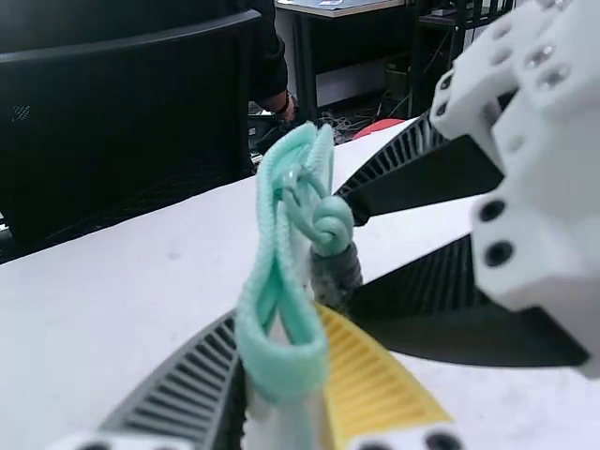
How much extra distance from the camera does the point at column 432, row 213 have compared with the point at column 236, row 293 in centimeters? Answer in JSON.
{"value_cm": 7.3}
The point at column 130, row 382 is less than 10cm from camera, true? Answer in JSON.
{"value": false}
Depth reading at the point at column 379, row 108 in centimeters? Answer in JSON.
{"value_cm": 217.4}
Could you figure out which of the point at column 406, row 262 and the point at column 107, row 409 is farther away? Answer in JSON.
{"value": "point at column 406, row 262"}
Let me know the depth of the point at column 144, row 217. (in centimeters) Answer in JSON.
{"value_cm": 50.3}
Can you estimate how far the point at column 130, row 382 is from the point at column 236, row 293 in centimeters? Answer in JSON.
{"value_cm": 11.1}
